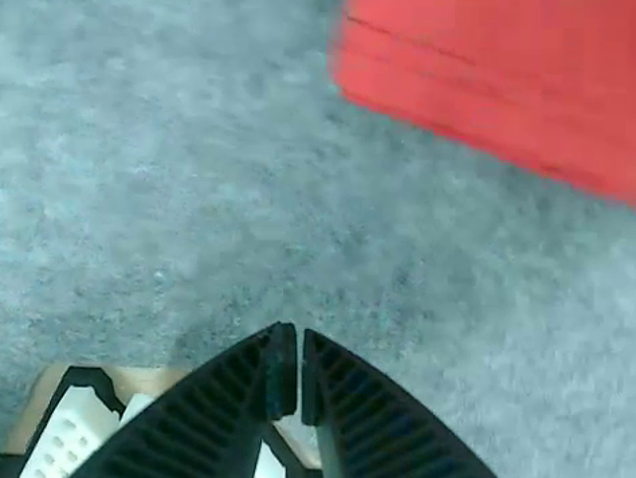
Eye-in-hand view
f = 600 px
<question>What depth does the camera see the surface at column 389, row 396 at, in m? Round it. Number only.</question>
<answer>0.11</answer>
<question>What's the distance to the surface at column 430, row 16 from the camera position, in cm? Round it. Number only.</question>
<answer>16</answer>
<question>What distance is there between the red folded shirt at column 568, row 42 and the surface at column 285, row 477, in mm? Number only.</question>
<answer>205</answer>
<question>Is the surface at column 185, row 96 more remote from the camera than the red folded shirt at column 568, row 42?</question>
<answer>yes</answer>
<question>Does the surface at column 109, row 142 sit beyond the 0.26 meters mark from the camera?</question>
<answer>no</answer>
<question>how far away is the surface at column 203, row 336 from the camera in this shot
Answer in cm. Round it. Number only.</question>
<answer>24</answer>
